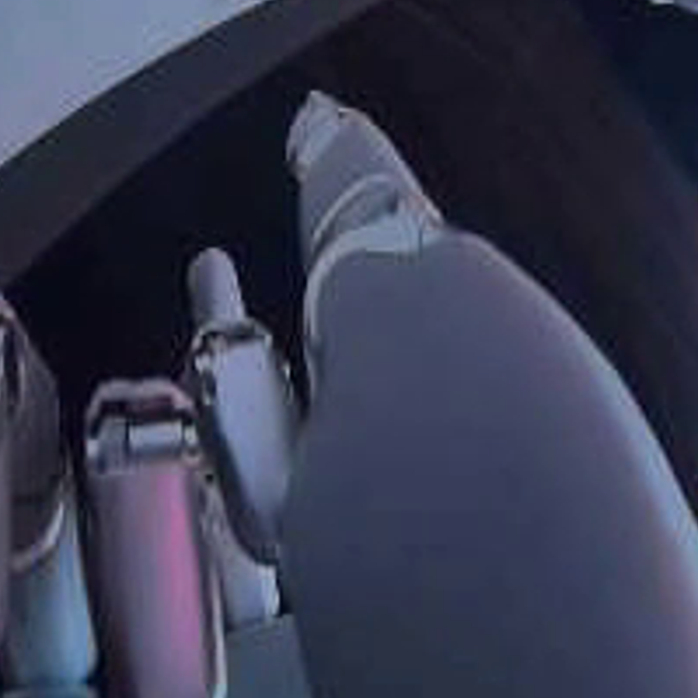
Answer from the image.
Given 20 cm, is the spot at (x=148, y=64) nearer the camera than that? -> No.
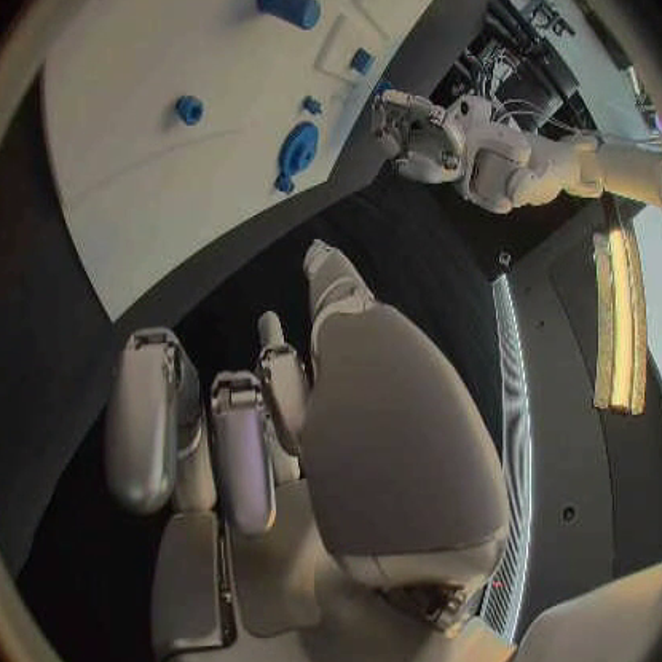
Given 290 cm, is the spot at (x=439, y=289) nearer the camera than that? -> Yes.
